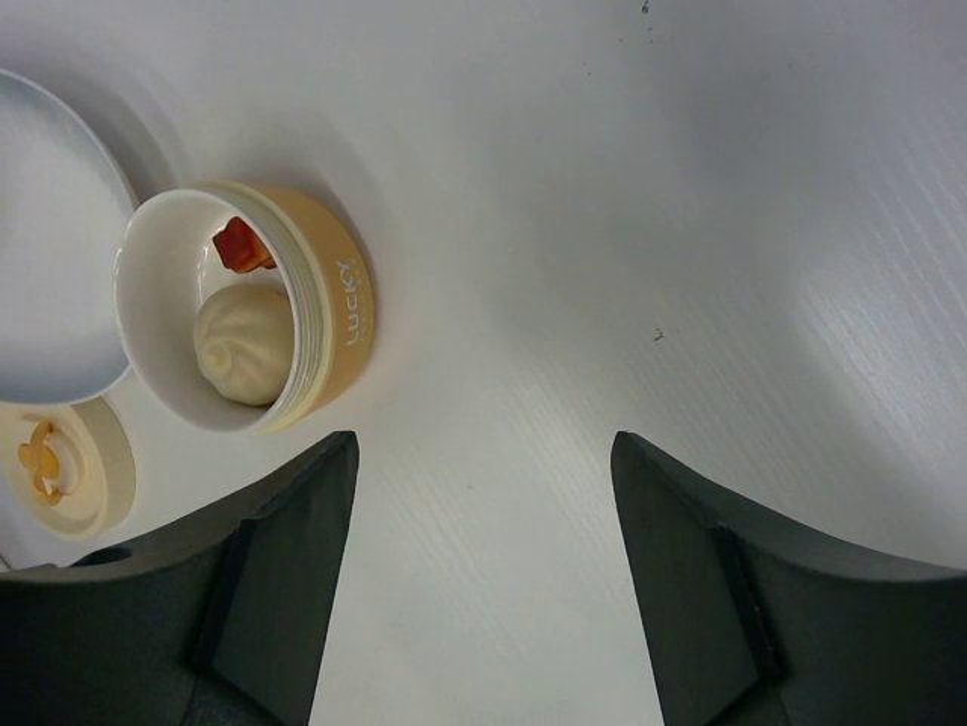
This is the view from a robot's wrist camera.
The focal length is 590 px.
Q: In a 1x2 grid whose cells are indexed by increasing x, which cell contains the lid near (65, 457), column 0 or column 1?
A: column 0
Q: A crop window starts centred on the image; to bring it closer to the lid, should it slide left or right?
A: left
Q: To find the larger white oval dish near (65, 192) in a copy of this photo rotated 180 degrees, should you look on the right or left?
A: right
